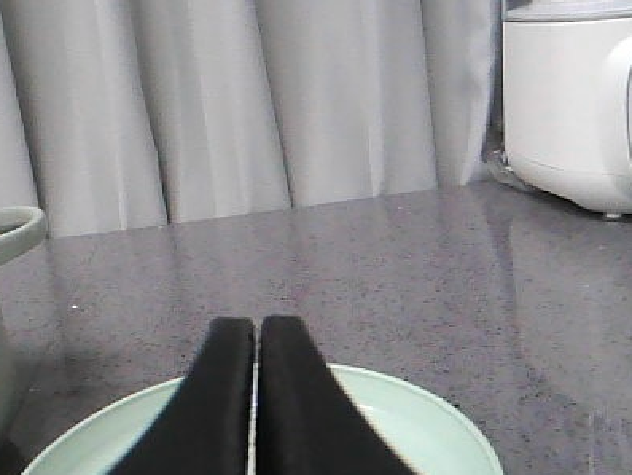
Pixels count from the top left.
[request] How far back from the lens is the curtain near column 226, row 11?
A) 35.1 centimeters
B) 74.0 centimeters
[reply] B) 74.0 centimeters
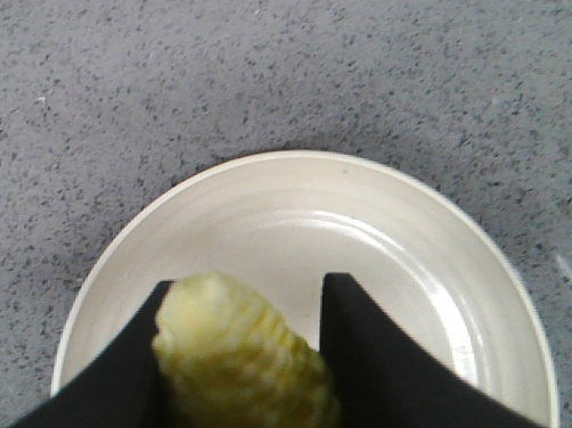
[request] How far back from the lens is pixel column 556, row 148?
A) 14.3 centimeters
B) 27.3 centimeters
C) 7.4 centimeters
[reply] B) 27.3 centimeters
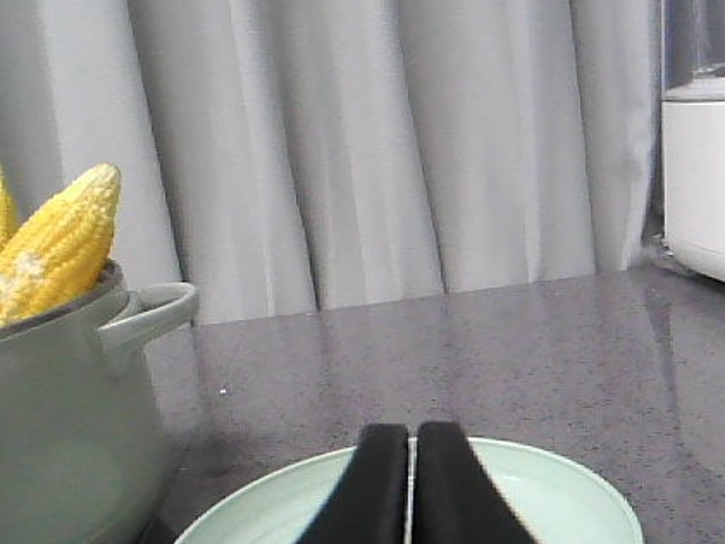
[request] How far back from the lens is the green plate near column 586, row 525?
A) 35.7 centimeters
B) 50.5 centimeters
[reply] A) 35.7 centimeters
